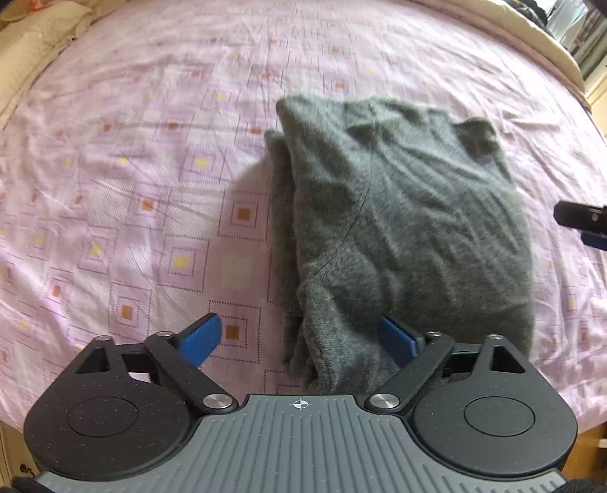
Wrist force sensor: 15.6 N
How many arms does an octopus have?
Eight arms
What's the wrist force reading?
15.6 N
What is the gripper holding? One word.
Nothing
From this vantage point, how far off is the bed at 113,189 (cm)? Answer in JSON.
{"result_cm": 20.7}
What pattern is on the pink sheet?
Small squares within squares
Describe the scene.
A folded grey garment lies on a bed covered with a pink patterned sheet. A dark gripper with blue pads is at the bottom of the view, and part of another dark and blue device shows at the right edge.
